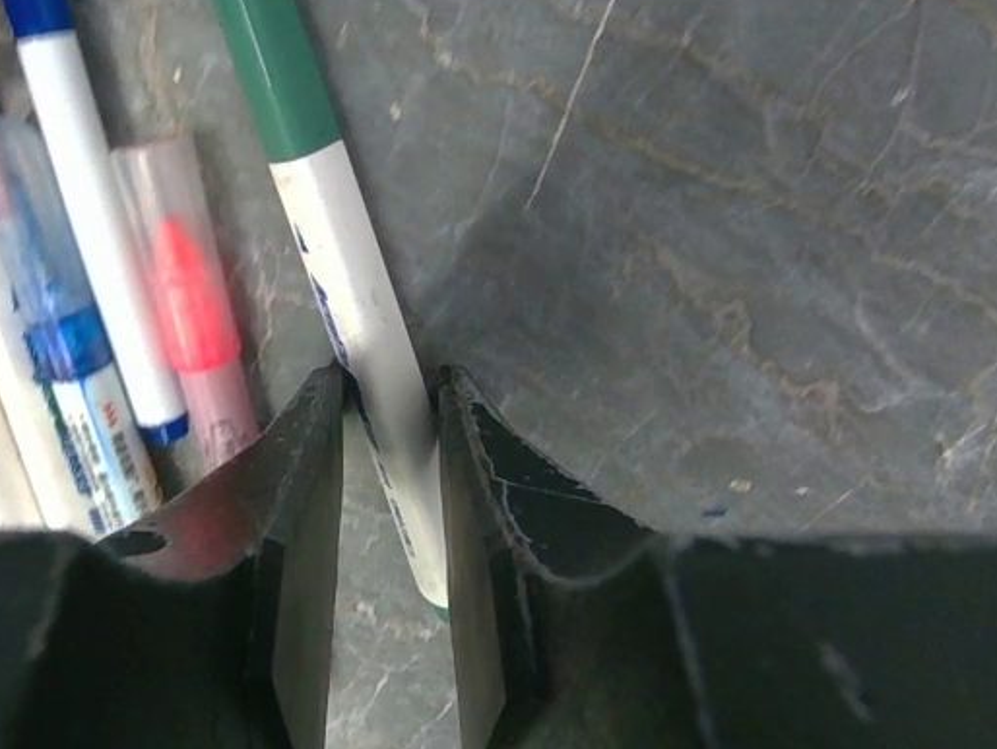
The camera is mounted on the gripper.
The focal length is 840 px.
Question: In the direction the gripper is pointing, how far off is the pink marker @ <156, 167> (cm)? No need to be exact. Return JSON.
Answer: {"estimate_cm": 2}

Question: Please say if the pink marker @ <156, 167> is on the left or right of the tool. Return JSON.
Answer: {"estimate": "left"}

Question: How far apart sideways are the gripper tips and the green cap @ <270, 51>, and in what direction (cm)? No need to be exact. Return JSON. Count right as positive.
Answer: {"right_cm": -2}

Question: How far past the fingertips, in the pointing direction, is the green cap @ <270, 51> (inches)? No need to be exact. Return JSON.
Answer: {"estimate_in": 1}

